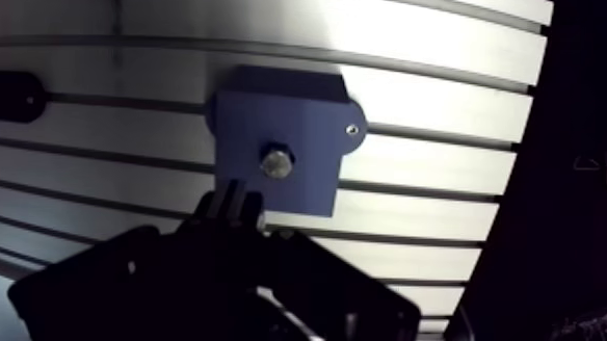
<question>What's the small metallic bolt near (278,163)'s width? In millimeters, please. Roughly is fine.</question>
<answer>around 17mm</answer>
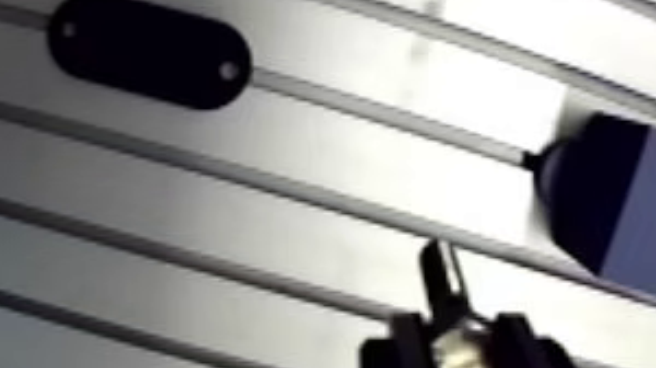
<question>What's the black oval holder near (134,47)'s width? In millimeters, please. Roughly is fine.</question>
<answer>around 44mm</answer>
